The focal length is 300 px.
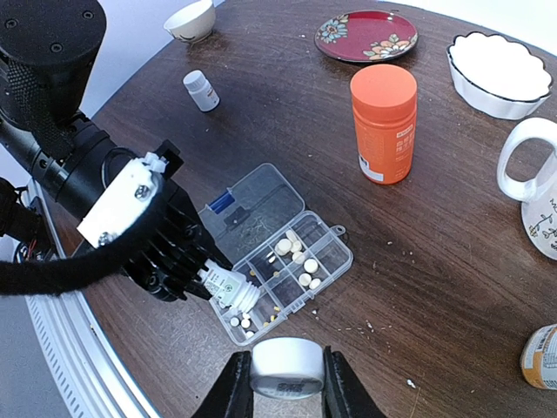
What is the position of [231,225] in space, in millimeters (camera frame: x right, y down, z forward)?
(-53, 19, 305)

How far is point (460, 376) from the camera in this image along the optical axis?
18.0 centimetres

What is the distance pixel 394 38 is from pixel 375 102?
272 millimetres

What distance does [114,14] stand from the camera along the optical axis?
501mm

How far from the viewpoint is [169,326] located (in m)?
0.273

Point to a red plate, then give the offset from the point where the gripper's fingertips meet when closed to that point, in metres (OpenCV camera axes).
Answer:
(365,35), offset (0.127, -0.320, 0.301)

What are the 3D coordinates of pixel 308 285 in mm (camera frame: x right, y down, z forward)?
(23, 69, 252)

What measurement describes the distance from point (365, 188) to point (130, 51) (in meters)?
0.639

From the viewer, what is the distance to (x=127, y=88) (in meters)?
0.556

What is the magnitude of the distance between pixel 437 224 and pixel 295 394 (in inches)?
8.54

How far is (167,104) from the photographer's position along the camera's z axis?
18.15 inches

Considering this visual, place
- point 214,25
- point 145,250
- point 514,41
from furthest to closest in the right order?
1. point 214,25
2. point 514,41
3. point 145,250

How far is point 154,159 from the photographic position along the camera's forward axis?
4.94 inches

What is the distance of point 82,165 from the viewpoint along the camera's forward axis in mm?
144

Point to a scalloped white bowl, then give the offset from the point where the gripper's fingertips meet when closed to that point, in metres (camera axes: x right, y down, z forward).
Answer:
[500, 74], offset (0.284, -0.227, 0.194)

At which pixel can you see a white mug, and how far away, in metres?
(540, 183), 0.181 metres

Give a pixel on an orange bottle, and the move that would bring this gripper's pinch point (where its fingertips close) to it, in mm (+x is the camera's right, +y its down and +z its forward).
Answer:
[384, 122], offset (74, -117, 112)

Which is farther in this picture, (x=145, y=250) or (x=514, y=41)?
(x=514, y=41)

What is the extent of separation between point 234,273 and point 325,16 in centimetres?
48.8

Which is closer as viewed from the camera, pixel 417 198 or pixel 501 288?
pixel 501 288

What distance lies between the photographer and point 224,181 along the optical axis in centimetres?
34.0

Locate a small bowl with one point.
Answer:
(191, 19)
